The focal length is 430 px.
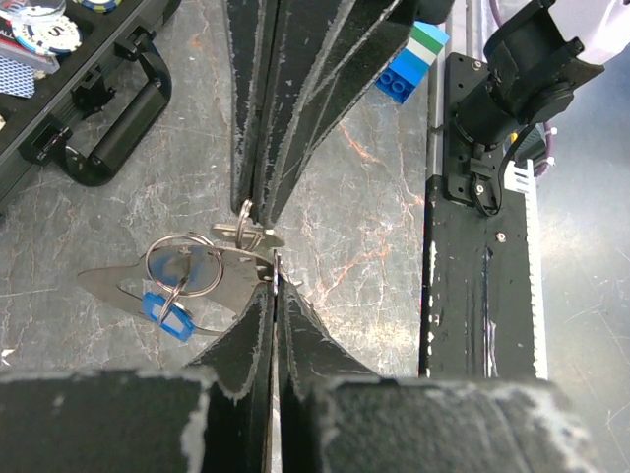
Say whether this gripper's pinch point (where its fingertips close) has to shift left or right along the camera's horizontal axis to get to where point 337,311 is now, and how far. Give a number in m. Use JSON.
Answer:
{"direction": "right", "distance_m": 0.033}

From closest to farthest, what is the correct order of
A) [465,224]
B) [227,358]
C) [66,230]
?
1. [227,358]
2. [66,230]
3. [465,224]

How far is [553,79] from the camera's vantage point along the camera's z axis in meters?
0.371

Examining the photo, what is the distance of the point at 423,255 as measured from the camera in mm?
438

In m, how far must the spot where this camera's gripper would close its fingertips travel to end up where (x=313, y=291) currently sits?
0.234

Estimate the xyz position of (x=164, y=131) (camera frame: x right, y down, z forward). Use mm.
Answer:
(-140, -98, 386)

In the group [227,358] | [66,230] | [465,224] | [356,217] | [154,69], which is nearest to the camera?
[227,358]

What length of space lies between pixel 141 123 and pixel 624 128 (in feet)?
1.978

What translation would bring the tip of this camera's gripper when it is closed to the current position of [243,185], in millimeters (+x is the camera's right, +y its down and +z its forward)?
(-6, -33, -34)

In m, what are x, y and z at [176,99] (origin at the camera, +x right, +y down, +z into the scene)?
(-0.134, -0.133, 0.401)

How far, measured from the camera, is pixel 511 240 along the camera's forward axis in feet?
1.525

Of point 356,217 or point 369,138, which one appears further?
point 369,138

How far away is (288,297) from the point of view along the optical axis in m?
0.129

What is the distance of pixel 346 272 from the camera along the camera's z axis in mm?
396

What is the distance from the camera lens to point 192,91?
409mm

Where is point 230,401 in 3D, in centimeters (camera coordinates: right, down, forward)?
(-0.8, 1.6, 4.1)

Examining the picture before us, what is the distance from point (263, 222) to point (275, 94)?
0.037 m

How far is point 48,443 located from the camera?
0.029m

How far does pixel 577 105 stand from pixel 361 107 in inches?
12.16

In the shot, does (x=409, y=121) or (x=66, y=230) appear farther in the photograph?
(x=409, y=121)

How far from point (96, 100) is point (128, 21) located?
0.248ft

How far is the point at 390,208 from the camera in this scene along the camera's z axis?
435 mm

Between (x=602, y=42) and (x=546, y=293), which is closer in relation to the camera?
(x=602, y=42)

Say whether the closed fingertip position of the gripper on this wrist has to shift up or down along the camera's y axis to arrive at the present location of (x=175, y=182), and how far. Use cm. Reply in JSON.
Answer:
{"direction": "up", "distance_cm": 6.7}

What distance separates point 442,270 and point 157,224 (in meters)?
0.273

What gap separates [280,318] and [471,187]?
39.9 cm

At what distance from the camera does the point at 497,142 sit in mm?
478
